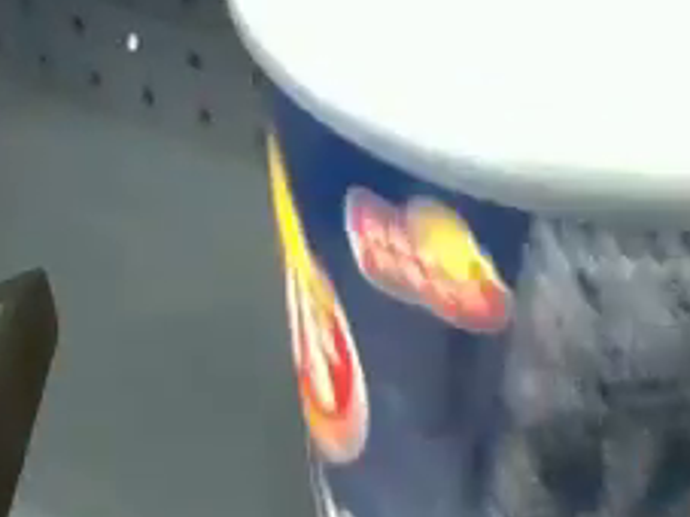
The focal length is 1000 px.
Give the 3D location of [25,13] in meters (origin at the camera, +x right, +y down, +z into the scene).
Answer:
(-0.121, -0.093, 0.395)

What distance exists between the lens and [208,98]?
1.225 feet

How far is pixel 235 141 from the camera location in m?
0.378

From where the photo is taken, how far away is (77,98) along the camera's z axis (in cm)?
40.7

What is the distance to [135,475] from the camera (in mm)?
287

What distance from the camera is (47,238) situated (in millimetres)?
354

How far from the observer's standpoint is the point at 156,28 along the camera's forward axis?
0.367 metres

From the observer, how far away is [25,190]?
14.68 inches

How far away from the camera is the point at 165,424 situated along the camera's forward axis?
11.81 inches

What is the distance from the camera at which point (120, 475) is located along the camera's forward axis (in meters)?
0.287

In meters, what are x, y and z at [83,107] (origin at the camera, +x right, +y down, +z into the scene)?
(-0.103, -0.059, 0.407)
